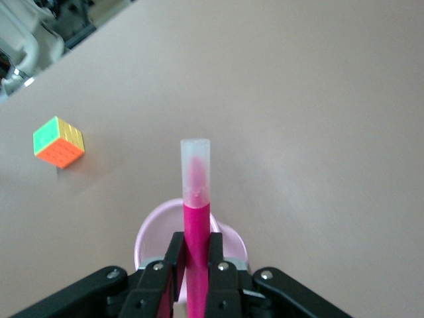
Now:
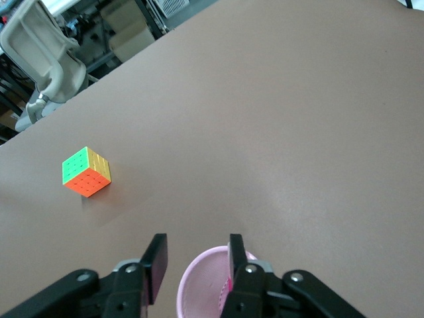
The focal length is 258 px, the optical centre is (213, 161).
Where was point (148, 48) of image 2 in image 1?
[120, 14]
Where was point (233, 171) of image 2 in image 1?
[201, 136]
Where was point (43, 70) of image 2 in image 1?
[15, 43]
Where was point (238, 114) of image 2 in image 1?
[208, 79]
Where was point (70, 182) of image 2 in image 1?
[42, 153]
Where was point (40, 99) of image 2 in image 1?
[16, 75]
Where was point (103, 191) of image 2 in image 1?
[77, 161]
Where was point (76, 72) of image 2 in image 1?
[53, 46]
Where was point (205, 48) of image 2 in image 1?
[177, 12]
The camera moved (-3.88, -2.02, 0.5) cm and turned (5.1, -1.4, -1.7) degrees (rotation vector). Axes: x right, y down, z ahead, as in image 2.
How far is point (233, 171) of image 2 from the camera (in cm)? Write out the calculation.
In image 1: (201, 136)
Lens distortion: small
Without the rotation = (201, 136) rotated by (-5.1, 1.4, 1.7) degrees = (208, 159)
Parallax in x = 208 − 233 = -25 px
Pixels from centre = 208 − 213 = -5 px
Depth = (focal length × move right − pixels from centre × move ahead) ÷ parallax = (258 × (-3.88) − (-5) × 0.5) ÷ (-25) = (-1001.04 − (-2.5)) ÷ (-25) = -998.54 ÷ (-25) = 39.9 cm
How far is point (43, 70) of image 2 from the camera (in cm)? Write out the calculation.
In image 1: (15, 43)
Lens distortion: small
Without the rotation = (15, 43) rotated by (-5.1, 1.4, 1.7) degrees = (35, 66)
Parallax in x = 35 − 43 = -8 px, too small to triangulate
Depth by eye ≈ 133.3 cm
